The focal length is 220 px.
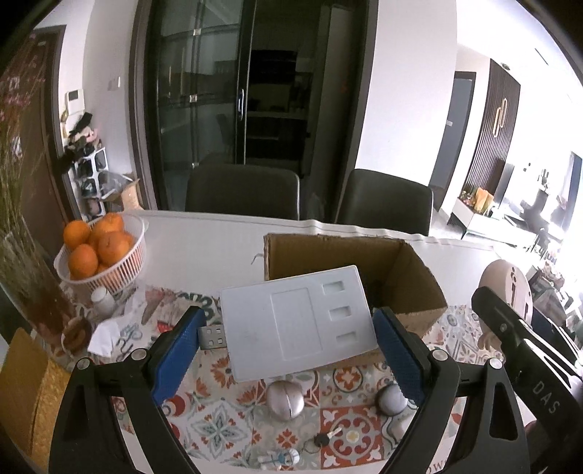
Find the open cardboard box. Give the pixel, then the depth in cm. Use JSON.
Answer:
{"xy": [415, 288], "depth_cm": 30.8}

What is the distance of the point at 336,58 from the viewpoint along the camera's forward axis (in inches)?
41.71

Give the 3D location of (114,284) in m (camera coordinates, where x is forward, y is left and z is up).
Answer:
(0.347, 0.352, -0.073)

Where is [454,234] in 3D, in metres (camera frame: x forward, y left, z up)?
(2.202, -2.037, 0.168)

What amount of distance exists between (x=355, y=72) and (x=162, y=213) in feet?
4.426

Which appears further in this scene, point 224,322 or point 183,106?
point 183,106

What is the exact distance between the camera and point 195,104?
1175 mm

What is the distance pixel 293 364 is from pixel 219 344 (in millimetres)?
38

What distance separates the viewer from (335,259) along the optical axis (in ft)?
1.147

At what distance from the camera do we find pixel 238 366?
9.4cm

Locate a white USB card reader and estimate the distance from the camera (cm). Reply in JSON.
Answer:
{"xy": [297, 323], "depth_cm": 10.5}

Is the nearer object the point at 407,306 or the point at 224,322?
the point at 224,322

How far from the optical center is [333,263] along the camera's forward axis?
1.162ft

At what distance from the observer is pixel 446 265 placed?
0.536 metres

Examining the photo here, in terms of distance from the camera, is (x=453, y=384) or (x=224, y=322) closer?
(x=453, y=384)

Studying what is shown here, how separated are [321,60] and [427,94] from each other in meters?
0.722

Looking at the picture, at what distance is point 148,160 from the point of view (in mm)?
1377

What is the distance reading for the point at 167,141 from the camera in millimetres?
1330

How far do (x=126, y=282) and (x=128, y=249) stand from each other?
7.3 cm
